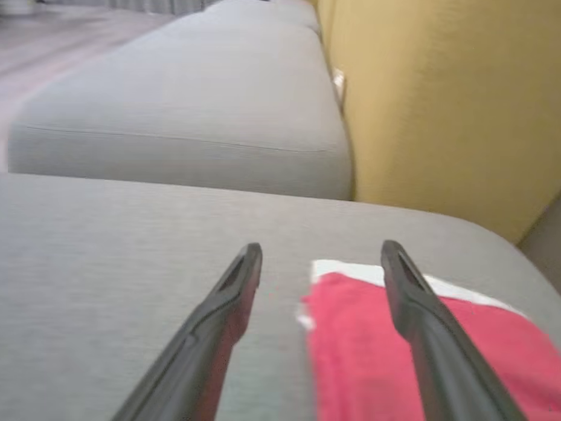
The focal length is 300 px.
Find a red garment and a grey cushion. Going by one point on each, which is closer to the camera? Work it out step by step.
Red garment: pixel (366, 386), depth ~ 12.6 cm
Grey cushion: pixel (203, 108), depth ~ 48.2 cm
Depths: 12.6 < 48.2
Closer: red garment
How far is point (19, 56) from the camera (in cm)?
160.6
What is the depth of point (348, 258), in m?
0.25
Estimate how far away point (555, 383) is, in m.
0.15
